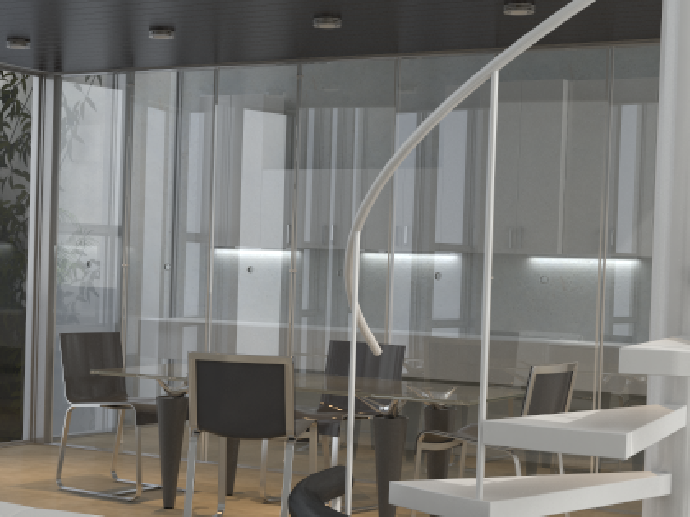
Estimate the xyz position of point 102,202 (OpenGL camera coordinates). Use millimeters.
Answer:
(-1711, 397, -10202)

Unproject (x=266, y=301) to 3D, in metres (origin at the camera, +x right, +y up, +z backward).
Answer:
(-0.52, -0.28, -9.59)

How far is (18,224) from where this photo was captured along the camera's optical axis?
10.3 m

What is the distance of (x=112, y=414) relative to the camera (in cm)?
1012

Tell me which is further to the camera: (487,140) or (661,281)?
(487,140)

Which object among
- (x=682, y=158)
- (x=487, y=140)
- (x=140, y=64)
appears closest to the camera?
(x=682, y=158)

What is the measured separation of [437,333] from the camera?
9057 mm

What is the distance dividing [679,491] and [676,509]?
53 millimetres

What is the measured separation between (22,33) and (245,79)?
1709mm

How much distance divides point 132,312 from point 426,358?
2.21 m

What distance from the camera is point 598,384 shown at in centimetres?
864

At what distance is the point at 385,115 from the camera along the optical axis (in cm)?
927

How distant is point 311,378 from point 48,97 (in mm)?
3555

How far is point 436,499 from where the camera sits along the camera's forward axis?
3.75m

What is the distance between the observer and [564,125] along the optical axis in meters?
8.74

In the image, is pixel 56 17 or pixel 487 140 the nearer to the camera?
pixel 56 17

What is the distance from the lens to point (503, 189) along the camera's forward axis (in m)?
8.87

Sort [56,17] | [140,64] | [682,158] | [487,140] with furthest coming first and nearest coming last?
[140,64], [487,140], [56,17], [682,158]

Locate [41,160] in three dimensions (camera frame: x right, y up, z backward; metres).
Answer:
(-2.20, 0.72, -10.44)

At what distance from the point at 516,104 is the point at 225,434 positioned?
2.90 meters

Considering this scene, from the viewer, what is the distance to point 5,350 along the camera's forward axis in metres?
10.2

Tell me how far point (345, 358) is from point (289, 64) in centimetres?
207
